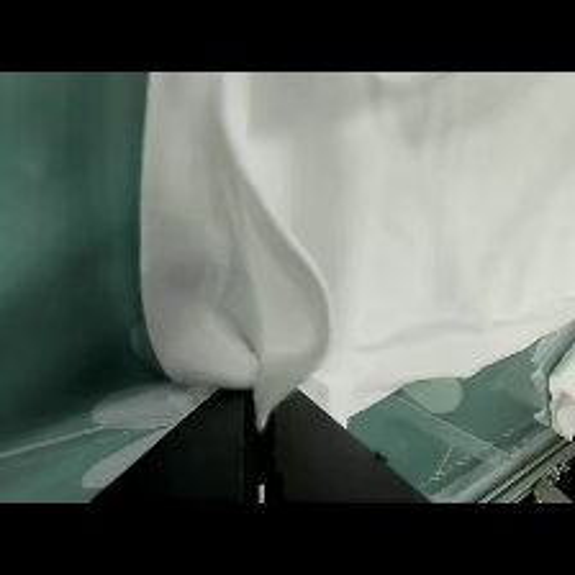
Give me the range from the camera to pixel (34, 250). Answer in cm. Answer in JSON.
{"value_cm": 11.2}

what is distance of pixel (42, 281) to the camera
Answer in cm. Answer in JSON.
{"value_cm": 11.6}

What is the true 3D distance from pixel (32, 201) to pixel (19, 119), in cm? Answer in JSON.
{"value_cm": 1.5}

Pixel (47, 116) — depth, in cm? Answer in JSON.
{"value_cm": 10.1}

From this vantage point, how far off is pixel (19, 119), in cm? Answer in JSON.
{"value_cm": 9.9}

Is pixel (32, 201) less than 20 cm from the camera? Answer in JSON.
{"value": true}

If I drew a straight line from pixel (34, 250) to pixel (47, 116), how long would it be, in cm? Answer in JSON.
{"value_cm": 2.5}

